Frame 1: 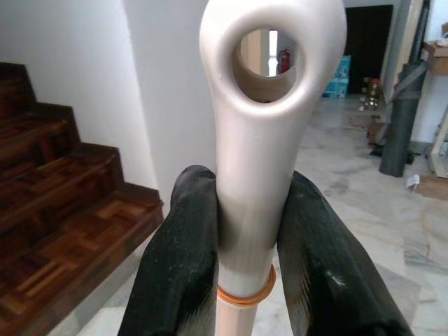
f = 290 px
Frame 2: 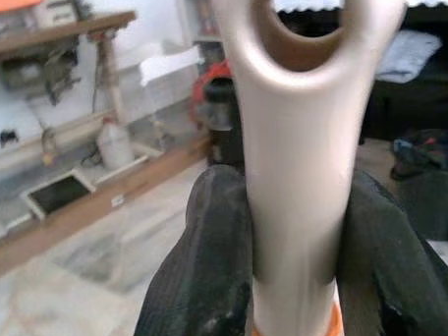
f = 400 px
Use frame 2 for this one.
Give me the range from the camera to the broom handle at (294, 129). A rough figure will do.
64 mm
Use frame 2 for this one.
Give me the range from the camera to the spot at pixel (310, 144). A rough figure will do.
65 mm
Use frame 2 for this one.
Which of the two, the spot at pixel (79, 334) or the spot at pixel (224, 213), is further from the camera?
the spot at pixel (79, 334)
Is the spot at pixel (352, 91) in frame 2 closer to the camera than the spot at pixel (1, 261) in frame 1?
yes
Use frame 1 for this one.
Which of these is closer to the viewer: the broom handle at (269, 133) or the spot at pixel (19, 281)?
the broom handle at (269, 133)
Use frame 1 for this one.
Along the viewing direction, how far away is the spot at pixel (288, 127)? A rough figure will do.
63 mm
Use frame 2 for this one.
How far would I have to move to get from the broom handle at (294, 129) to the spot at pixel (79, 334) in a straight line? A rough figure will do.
1197 mm
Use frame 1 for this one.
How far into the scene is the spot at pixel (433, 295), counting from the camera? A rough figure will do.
933 mm
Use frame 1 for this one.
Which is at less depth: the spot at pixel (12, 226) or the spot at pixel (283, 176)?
the spot at pixel (283, 176)
